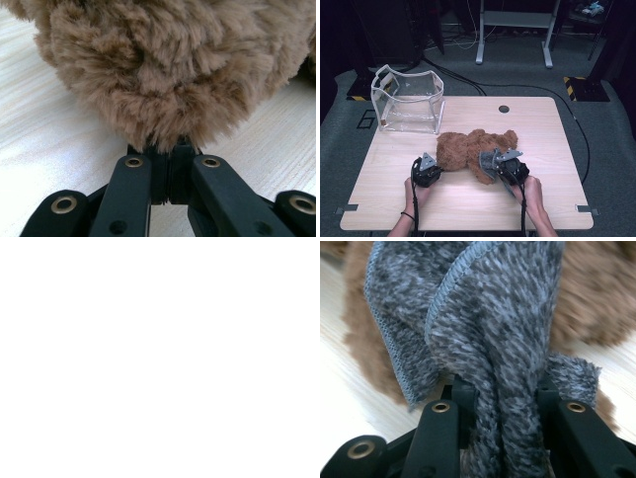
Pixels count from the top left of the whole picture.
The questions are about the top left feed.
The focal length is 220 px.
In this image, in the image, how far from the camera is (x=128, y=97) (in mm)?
74

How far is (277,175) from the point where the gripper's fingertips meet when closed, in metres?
0.069

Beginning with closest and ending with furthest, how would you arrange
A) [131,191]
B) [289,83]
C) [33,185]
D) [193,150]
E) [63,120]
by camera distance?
[131,191]
[193,150]
[33,185]
[63,120]
[289,83]

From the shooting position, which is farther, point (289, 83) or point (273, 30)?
point (289, 83)

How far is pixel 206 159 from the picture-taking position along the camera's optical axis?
0.256 ft

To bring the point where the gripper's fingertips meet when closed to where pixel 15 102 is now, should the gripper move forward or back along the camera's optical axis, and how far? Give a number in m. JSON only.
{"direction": "forward", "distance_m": 0.026}

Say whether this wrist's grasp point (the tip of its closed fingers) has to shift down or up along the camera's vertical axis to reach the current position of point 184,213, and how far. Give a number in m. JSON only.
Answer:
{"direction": "down", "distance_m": 0.036}

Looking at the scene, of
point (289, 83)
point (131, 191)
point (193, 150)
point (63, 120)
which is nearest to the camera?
point (131, 191)

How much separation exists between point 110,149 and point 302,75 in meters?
0.155

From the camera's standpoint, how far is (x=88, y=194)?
4.22 inches

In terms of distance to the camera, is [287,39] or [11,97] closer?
[287,39]

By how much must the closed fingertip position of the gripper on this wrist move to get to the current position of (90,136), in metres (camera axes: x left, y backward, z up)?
(0.042, -0.014, -0.003)

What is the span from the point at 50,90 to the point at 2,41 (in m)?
0.083

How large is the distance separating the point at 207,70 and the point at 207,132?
0.024 m

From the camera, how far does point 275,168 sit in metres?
0.124

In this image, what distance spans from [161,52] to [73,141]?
0.085 meters

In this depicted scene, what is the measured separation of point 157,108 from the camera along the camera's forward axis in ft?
0.245

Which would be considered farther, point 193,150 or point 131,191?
point 193,150

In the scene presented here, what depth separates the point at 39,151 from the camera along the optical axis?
0.119 meters

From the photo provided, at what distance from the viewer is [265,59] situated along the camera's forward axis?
0.073 m

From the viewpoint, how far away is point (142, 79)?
0.233 ft

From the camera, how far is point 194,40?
65 millimetres

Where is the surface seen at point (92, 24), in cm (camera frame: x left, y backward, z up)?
(2.1, -6.6, 3.0)

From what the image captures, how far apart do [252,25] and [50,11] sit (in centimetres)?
6.4

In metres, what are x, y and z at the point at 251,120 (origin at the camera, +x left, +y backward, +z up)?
(-0.060, -0.143, -0.001)

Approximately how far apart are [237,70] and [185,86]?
0.058 feet

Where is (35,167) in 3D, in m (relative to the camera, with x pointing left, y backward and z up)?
(0.068, -0.113, -0.027)
